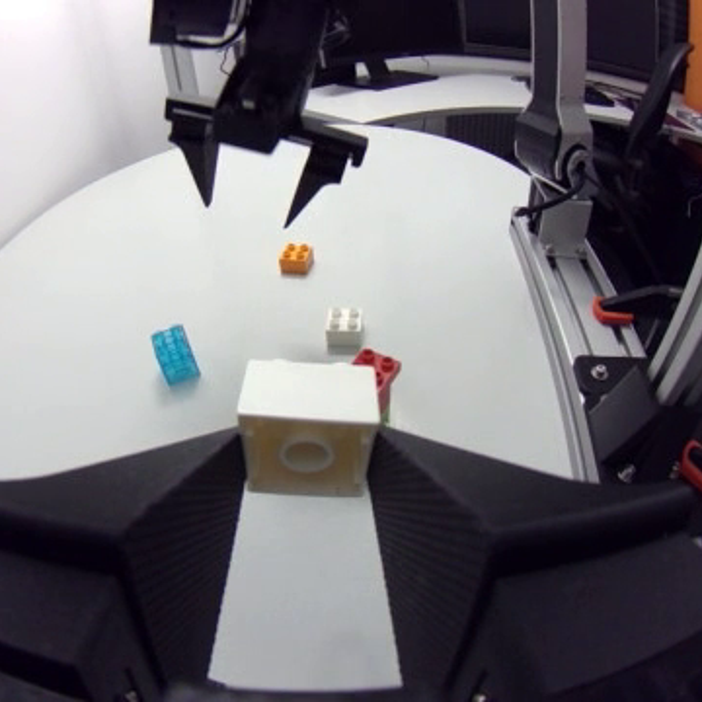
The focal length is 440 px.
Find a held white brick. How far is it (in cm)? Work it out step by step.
Position in the image: (309, 428)
Opposite edges: (239, 425), (375, 431)
Size in pixels = √((375 - 239)² + (431 - 425)²) = 136 px
Physical size ≈ 3.0 cm
Distance = focal length × physical size / size in pixels = 440 × 3.0 / 136 = 9.7 cm
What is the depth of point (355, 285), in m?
0.474
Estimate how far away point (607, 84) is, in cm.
146.3
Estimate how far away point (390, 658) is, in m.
0.196
